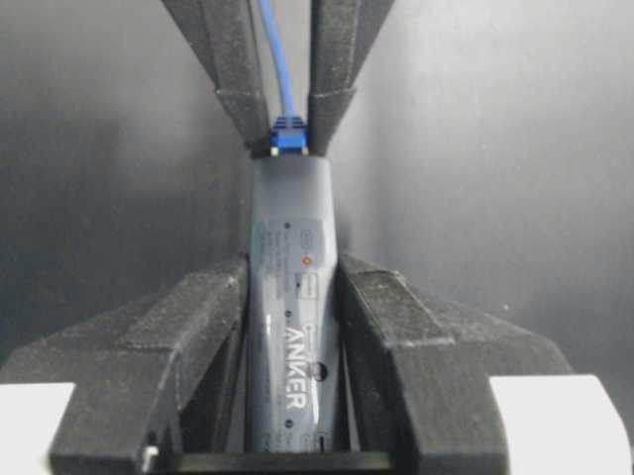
depth at the point at x=58, y=183: 177 mm
